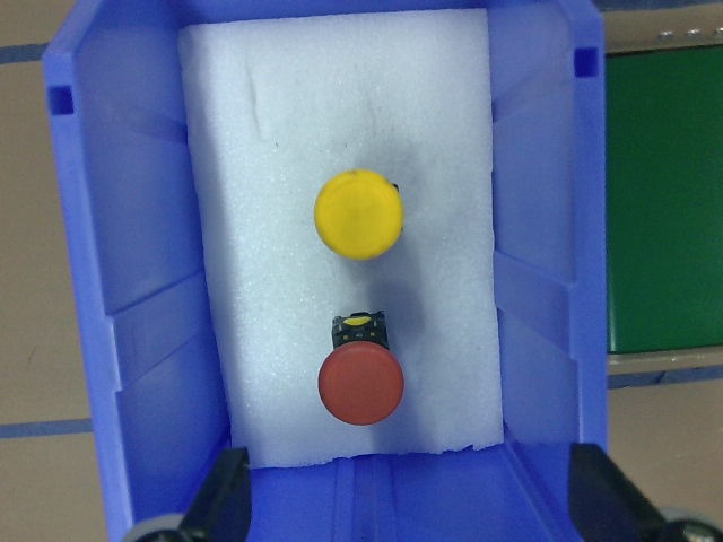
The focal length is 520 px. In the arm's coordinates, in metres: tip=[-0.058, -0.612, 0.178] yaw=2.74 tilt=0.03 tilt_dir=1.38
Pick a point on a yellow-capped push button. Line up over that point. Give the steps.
Yellow-capped push button: at (359, 209)
Spot straight below the gripper: (391, 378)
Gap right in the image: about -0.013 m
Gap up in the image: about 0.076 m
Image right, in the arm's axes = (cos(yaw), sin(yaw)) = (cos(2.74), sin(2.74)) = (-0.920, 0.391)
Image up, in the arm's axes = (-sin(yaw), cos(yaw)) = (-0.391, -0.920)
Move = gap right * image right + gap up * image up = -0.013 * (-0.920, 0.391) + 0.076 * (-0.391, -0.920) = (-0.018, -0.075) m
Target = tip + move = (-0.058, -0.612) + (-0.018, -0.075) = (-0.076, -0.687) m
Length of the move = sqrt((-0.018)^2 + (-0.075)^2) = 0.077 m
Already lined up (within 0.02 m)? 0.077 >= 0.02, so no
